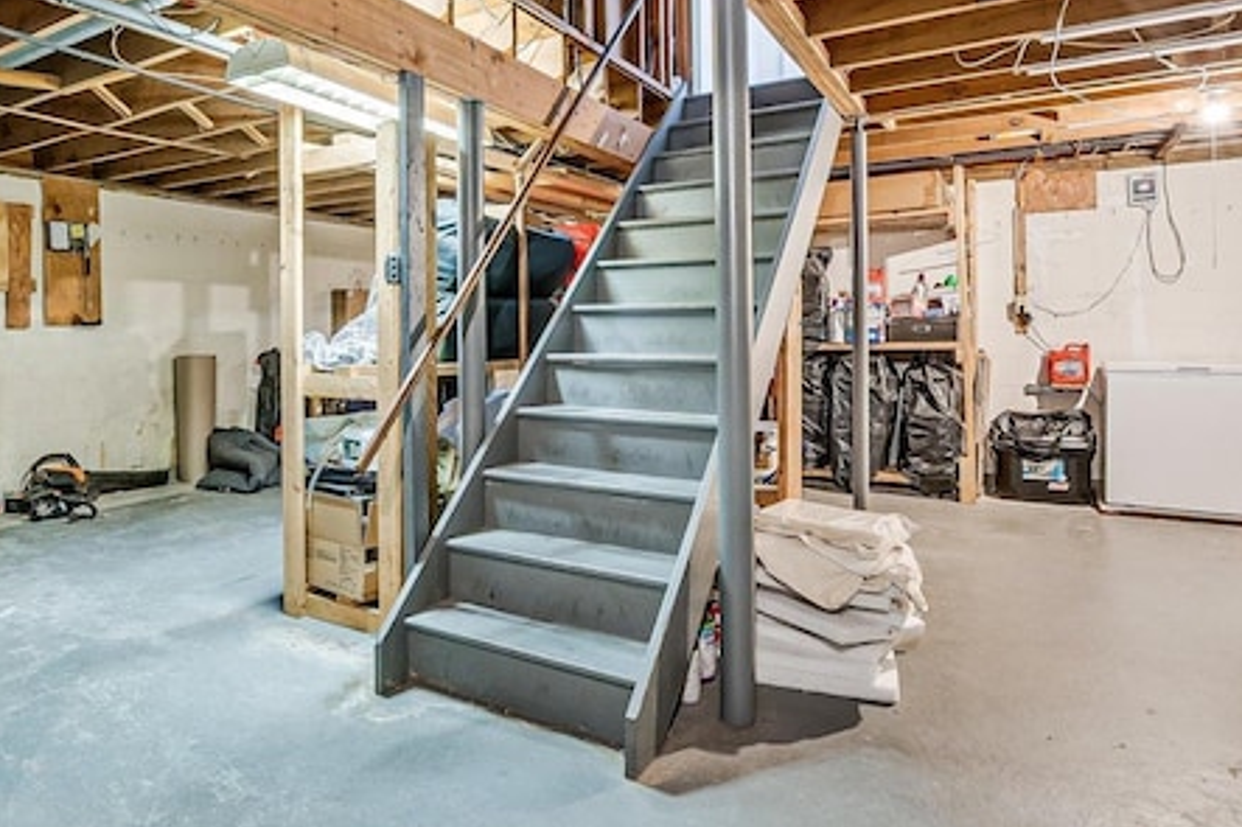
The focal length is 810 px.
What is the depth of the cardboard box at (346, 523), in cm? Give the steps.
Edge pixels: (305, 514), (377, 523)
Real span ≈ 31.4 cm
Span in the image = √((377 - 305)² + (523 - 514)²) = 73 px
Distance = focal length · real span / span in the image = 810 · 31.4 / 73 = 348.4 cm
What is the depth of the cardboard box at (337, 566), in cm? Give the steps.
Edge pixels: (306, 570), (377, 570)
Real span ≈ 30.5 cm
Span in the image = 377 - 306 = 71 px
Distance = focal length · real span / span in the image = 810 · 30.5 / 71 = 348.0 cm
